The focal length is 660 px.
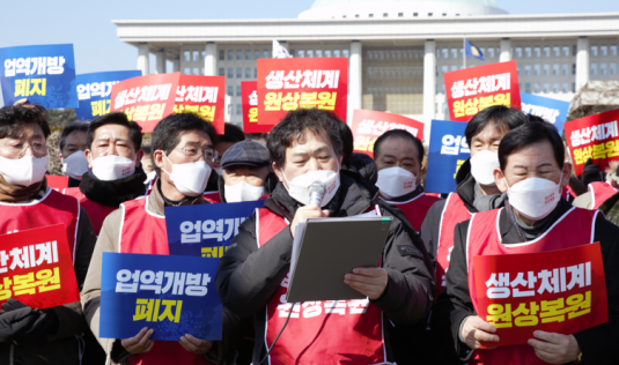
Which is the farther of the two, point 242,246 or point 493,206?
point 493,206

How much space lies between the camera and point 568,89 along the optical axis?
7137 cm

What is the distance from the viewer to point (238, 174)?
428 cm

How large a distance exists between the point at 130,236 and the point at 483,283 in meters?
1.84

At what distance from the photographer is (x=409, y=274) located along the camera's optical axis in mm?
2747

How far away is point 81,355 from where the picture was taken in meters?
3.67

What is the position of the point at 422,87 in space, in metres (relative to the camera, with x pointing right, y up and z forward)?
(12.60, 10.61, 73.04)

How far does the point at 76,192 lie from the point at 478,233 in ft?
11.0

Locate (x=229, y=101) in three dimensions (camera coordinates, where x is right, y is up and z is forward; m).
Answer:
(-8.78, 8.98, 73.03)

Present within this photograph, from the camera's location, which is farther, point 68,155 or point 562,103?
point 562,103

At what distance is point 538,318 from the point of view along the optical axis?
2.74 meters

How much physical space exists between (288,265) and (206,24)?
226 feet

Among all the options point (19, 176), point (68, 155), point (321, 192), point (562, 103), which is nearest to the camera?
point (321, 192)

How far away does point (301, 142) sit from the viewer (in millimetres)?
2895

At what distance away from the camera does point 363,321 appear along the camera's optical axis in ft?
9.08

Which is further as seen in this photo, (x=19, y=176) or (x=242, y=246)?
(x=19, y=176)

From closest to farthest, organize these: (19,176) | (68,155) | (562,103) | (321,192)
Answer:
(321,192) < (19,176) < (68,155) < (562,103)

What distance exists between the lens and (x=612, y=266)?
2846 millimetres

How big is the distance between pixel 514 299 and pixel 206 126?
2.23m

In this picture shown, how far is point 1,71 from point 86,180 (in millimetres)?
3903

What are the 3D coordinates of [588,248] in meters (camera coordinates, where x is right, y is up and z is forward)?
(1.15, -0.28, 2.71)

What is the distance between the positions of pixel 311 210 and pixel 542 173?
1.16m

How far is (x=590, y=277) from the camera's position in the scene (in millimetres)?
2727
